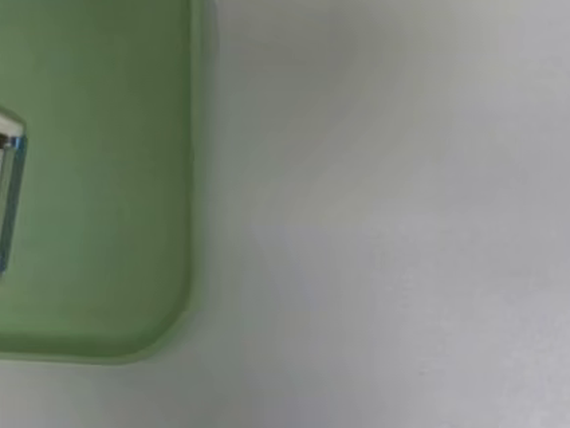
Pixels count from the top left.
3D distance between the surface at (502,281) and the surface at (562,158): 5cm
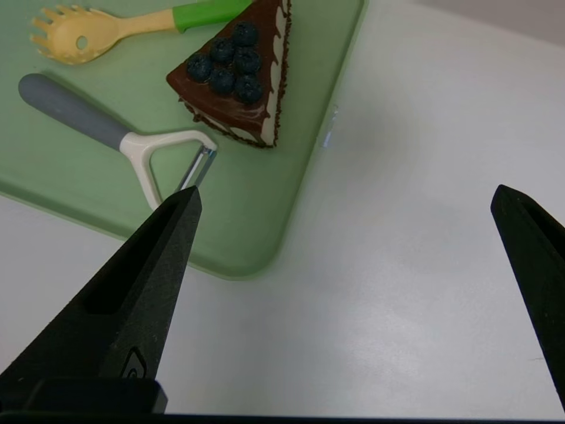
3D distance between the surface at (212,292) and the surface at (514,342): 22cm
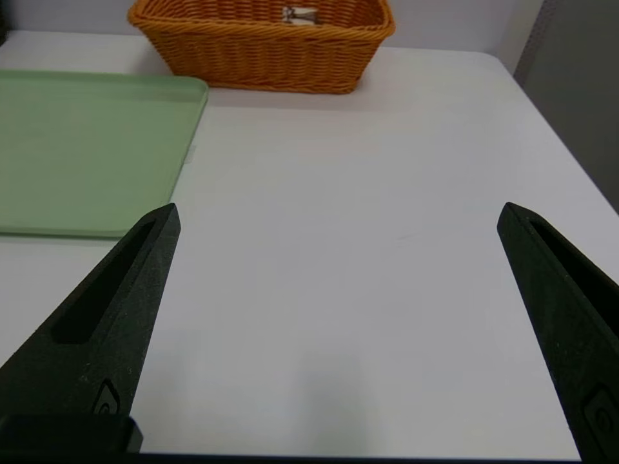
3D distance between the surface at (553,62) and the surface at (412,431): 81cm
